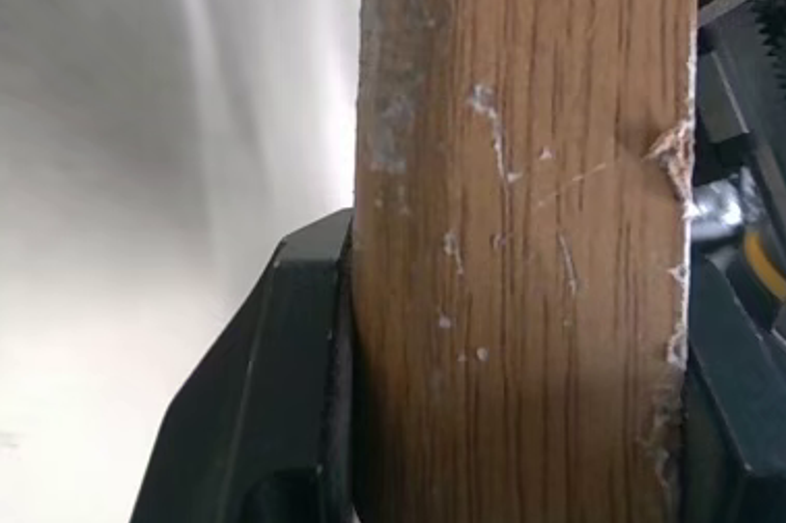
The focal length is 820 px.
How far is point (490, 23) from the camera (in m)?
0.064
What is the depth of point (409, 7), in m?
0.065
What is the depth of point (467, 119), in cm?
6.4
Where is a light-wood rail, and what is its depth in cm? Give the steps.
Pixel: (529, 154)
Edge pixels: (358, 146), (692, 157)
Size in the image = sqrt((692 - 358)**2 + (157 - 146)**2) = 334 px
Physical size ~ 2.7 cm
Distance = focal length * physical size / size in the image = 820 * 2.7 / 334 = 6.6 cm
